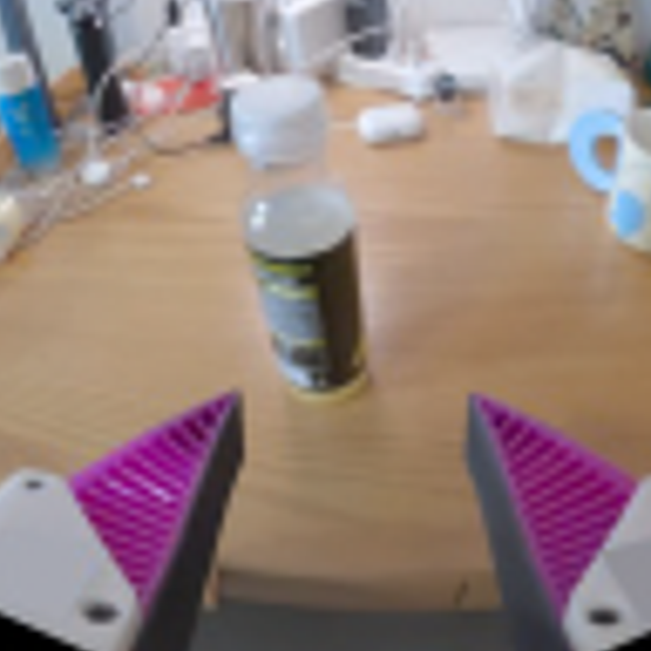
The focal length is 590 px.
Looking through the camera, pixel (491, 105) is about 505 mm away.
The camera sees pixel (145, 620) at a depth of 75 mm.
The distance from the camera to the jar at pixel (301, 288) is 261 mm.
The distance from the camera to the wooden desk at pixel (403, 430) is 317 mm.
Pixel (566, 532) sits 95 mm from the camera.
Measured point to point, the jar at pixel (301, 288) and the wooden desk at pixel (403, 430) are 106 mm apart.
